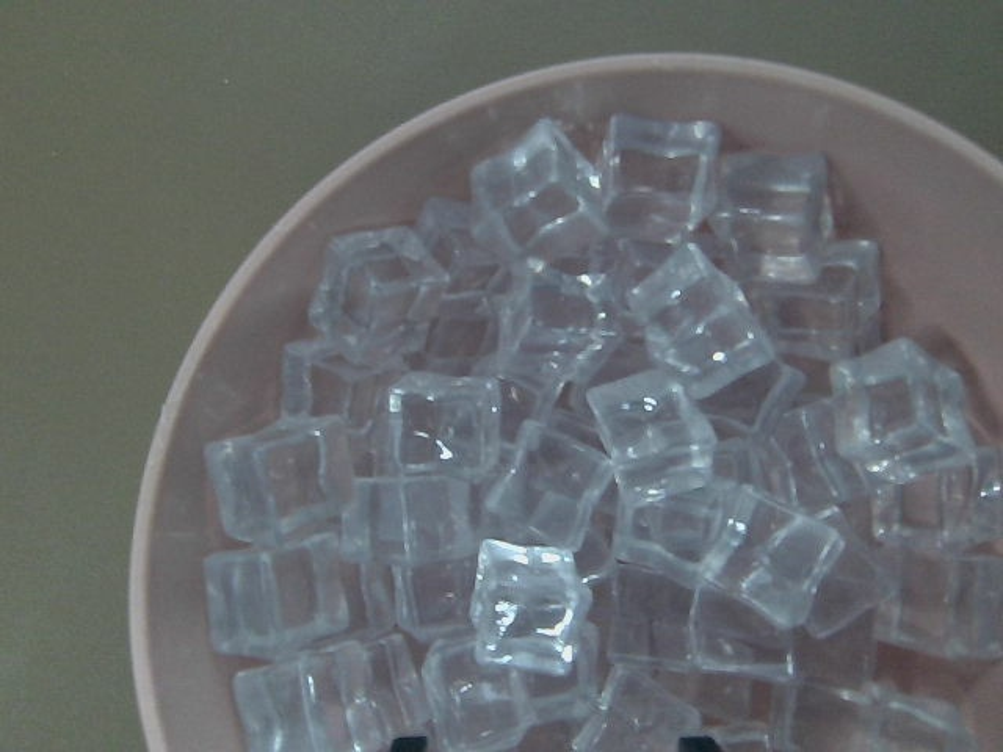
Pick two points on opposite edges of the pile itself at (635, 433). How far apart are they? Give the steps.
Real size ≈ 15.7 cm
Edge pixels: (254, 433), (970, 433)
Size in pixels = 970 - 254 = 716 px
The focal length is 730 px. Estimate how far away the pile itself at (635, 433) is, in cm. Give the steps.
Distance = focal length * real size / size in pixels = 730 * 15.7 / 716 = 16.0 cm
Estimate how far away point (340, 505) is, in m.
0.167
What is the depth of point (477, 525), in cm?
17.2
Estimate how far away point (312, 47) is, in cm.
25.2
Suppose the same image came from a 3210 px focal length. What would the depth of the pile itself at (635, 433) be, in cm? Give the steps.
Distance = focal length * real size / size in pixels = 3210 * 15.7 / 716 = 70.4 cm
